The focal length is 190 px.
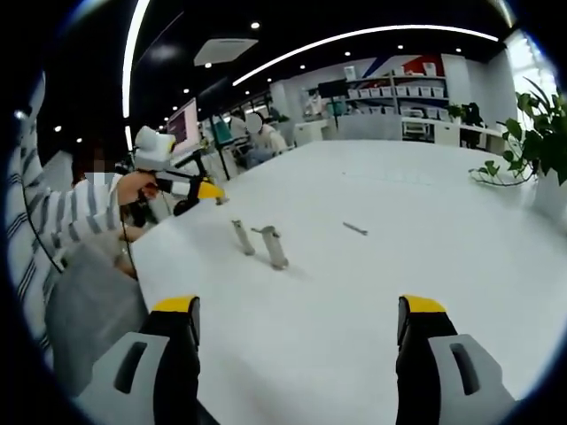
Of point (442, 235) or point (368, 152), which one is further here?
point (368, 152)

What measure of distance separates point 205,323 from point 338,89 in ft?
13.57

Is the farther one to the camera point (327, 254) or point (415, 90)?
point (415, 90)

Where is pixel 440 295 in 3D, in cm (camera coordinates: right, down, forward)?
(17.3, 9.3, 15.5)

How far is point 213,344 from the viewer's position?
168mm

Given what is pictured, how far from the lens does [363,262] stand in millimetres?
239

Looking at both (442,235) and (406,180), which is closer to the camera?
(442,235)

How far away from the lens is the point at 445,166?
456 millimetres

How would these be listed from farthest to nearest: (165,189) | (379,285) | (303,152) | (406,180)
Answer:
(303,152), (406,180), (165,189), (379,285)

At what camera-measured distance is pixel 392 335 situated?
141 millimetres

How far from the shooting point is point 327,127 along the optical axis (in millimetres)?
3669

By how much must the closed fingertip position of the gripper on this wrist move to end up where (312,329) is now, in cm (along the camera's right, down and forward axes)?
(1.6, 5.9, 4.7)

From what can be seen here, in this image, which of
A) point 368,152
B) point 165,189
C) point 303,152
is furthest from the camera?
point 303,152

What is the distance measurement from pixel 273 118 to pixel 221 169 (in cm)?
385.4

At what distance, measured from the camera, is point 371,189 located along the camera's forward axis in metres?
0.42

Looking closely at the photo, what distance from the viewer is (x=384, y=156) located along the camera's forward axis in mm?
638

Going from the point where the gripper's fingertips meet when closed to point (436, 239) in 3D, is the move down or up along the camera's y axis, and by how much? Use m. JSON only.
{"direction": "up", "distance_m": 0.025}

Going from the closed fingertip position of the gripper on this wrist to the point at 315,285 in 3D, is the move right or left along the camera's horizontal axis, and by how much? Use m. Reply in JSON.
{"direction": "right", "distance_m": 0.025}

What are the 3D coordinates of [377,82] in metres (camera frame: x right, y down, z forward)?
(2.243, -3.539, 3.677)

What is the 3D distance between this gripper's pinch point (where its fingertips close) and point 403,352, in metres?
0.08

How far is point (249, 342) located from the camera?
170 millimetres

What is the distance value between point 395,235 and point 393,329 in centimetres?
15.9

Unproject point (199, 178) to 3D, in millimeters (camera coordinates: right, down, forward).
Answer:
(-175, -71, 316)

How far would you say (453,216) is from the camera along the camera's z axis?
0.26 metres

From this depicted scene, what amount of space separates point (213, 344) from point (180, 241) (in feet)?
1.03

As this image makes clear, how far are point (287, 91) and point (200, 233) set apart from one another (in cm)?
615.5

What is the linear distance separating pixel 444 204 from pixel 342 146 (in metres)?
0.69
